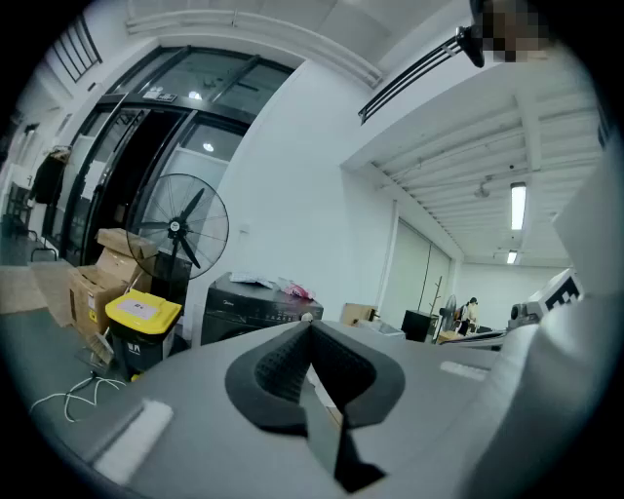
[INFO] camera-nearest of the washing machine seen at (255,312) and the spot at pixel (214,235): the washing machine seen at (255,312)
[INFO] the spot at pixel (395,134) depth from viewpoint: 1.08 m
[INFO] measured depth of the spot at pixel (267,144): 1.36 m
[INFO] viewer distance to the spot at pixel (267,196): 1.37 m
